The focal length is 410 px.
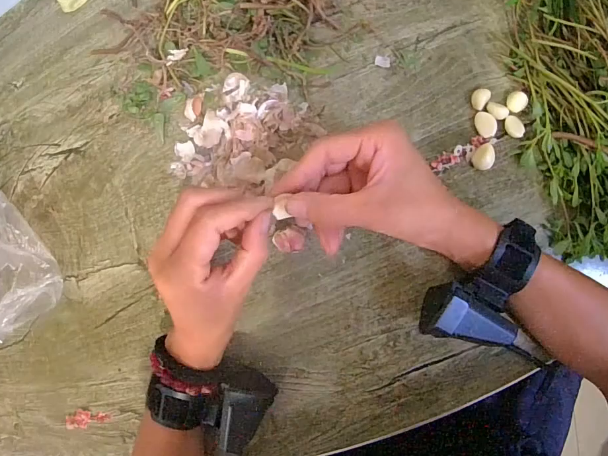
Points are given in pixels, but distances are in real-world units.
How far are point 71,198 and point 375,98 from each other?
0.991 feet

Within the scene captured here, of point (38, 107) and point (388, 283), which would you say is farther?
point (38, 107)

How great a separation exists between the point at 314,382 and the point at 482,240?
6.86 inches

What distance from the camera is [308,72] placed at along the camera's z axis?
32.4cm

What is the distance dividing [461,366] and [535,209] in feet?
0.467

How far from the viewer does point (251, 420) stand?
0.307 meters

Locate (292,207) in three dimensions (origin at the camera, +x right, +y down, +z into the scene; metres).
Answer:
(-0.007, -0.013, 0.257)

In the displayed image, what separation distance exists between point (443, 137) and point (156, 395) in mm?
302

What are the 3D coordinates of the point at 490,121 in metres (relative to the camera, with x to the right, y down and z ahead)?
(0.155, -0.082, 0.301)

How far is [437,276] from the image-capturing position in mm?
312

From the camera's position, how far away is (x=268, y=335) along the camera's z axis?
328 mm

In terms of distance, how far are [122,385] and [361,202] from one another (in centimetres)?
28.2

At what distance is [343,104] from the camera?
321 millimetres

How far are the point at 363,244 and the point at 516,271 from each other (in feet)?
0.401

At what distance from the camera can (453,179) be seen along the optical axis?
31.1 cm

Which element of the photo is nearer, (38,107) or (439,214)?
(439,214)

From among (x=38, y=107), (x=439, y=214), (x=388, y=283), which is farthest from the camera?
(x=38, y=107)

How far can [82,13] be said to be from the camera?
1.187ft

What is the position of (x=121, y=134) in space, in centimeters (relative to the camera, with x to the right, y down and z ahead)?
(-17.2, -8.6, 35.0)

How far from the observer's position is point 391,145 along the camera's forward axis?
10.01 inches

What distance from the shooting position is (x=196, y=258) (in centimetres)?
23.6

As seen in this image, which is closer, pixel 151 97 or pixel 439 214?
pixel 439 214

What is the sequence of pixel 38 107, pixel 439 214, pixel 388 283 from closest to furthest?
pixel 439 214 < pixel 388 283 < pixel 38 107
